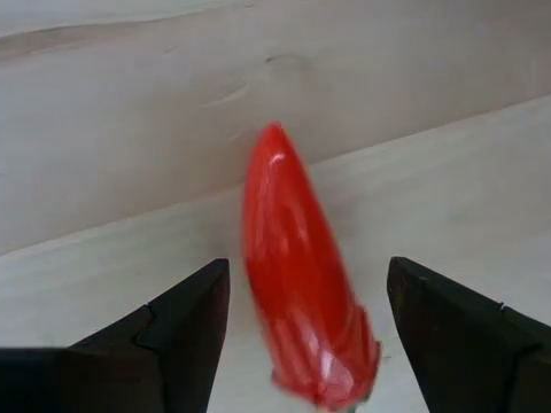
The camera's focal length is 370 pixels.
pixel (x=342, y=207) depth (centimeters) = 11.5
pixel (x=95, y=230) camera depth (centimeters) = 10.0
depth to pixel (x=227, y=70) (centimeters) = 9.9
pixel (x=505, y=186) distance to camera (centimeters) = 12.7
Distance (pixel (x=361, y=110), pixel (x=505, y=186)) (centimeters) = 6.0
